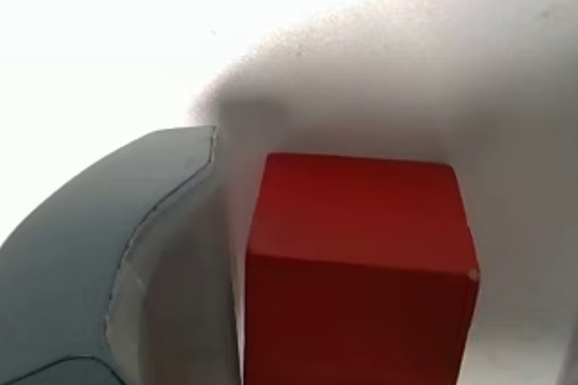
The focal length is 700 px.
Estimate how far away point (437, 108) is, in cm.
14.5
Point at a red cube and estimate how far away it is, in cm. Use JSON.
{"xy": [360, 283], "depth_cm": 12.2}
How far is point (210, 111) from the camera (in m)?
0.15
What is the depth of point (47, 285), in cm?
8.6
